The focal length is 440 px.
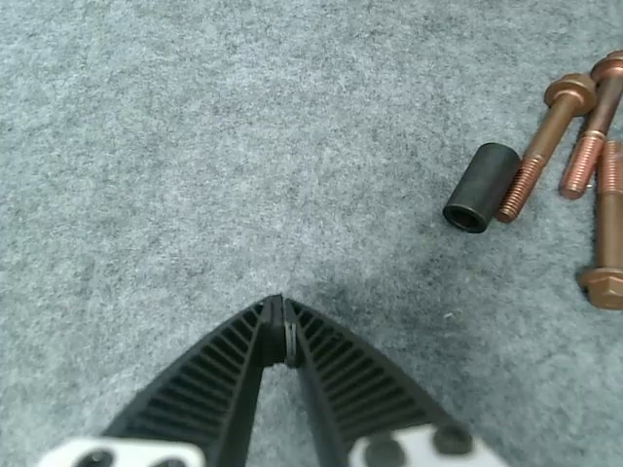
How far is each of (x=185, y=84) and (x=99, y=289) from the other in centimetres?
10.3

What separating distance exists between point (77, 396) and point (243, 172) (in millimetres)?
106

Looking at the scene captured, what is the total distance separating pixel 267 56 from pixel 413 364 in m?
0.16

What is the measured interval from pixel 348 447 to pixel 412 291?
0.10m

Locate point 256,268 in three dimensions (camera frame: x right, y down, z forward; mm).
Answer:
(-21, 14, 175)

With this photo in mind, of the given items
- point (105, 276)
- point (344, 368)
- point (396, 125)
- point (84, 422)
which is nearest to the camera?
point (344, 368)

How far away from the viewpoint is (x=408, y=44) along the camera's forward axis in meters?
0.22

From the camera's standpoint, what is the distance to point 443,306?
0.17 metres

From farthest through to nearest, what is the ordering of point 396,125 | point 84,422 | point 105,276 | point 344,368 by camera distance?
point 396,125, point 105,276, point 84,422, point 344,368

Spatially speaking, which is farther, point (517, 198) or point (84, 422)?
point (517, 198)

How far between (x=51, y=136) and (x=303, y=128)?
0.12 m

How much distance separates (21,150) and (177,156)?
0.233 ft

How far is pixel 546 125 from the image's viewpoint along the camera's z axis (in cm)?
18.8

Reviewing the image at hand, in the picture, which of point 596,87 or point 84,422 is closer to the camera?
point 84,422

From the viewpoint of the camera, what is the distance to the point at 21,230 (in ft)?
0.60

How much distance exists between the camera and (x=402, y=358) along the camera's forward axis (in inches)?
6.30

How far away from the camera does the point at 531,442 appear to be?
5.89 inches

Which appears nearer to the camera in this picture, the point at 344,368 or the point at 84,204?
the point at 344,368

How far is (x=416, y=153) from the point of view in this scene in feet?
0.64

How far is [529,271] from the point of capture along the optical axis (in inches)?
6.80

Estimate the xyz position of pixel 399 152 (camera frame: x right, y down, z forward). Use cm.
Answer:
(4.0, -3.6, 19.5)

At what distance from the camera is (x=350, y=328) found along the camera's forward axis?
0.17 meters

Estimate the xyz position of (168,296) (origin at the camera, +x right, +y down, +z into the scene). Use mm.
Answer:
(-55, 24, 171)
